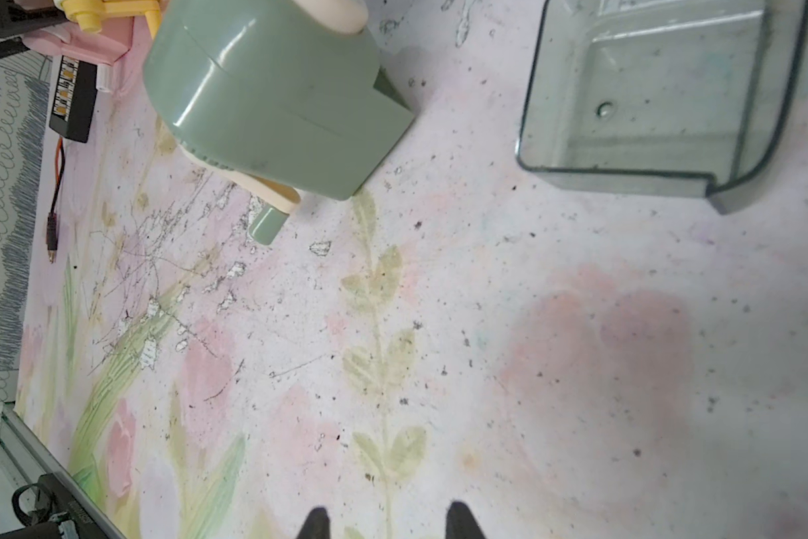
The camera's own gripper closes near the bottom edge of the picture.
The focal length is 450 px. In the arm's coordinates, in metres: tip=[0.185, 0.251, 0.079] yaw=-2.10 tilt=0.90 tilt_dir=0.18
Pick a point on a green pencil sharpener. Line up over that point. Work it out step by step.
Green pencil sharpener: pixel (274, 97)
Where the gripper would land: (516, 473)
Error right in the picture ≈ -0.046 m
Error up in the picture ≈ 0.111 m
Picture right, in the arm's axes = (cos(yaw), sin(yaw)) = (cos(-2.10), sin(-2.10)) = (-0.505, -0.863)
Picture up, in the arm's axes = (-sin(yaw), cos(yaw)) = (0.863, -0.505)
Move = error right * picture right + error up * picture up = -0.046 * (-0.505, -0.863) + 0.111 * (0.863, -0.505) = (0.119, -0.016) m
New position = tip + move = (0.185, 0.251) + (0.119, -0.016) = (0.304, 0.235) m
Length of the move = sqrt(0.119^2 + (-0.016)^2) = 0.120 m
Lined up to begin with (within 0.02 m)? 0.120 >= 0.02, so no
